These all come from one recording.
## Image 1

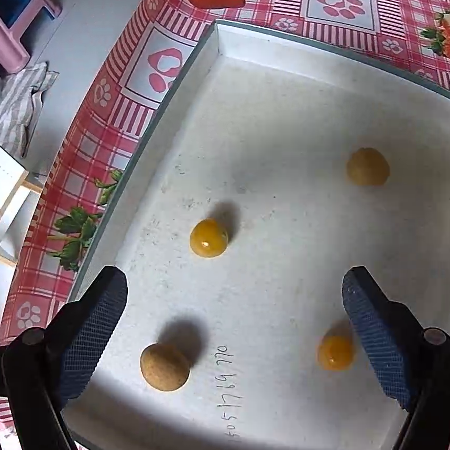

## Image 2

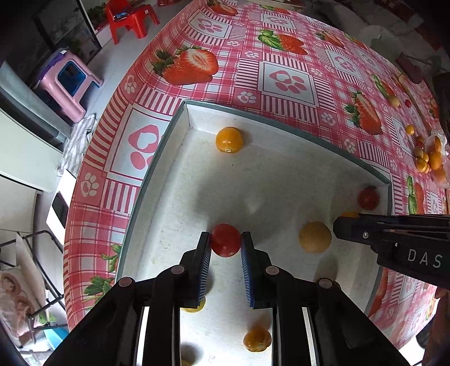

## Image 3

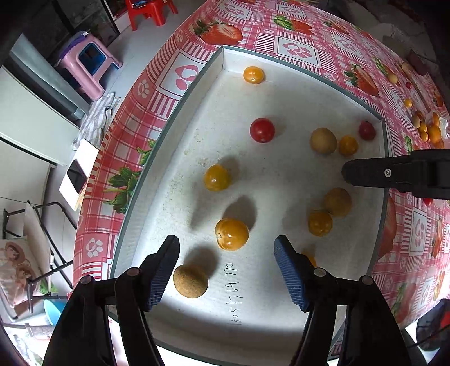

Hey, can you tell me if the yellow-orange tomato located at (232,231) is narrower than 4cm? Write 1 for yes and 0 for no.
1
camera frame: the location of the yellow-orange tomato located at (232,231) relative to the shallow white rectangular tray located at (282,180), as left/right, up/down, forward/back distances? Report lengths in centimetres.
Left: 4.5cm, then down: 3.9cm, then back: 2.7cm.
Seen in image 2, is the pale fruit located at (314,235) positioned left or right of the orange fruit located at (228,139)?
Right.
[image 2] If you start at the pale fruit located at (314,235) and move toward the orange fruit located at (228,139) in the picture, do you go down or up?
Up.
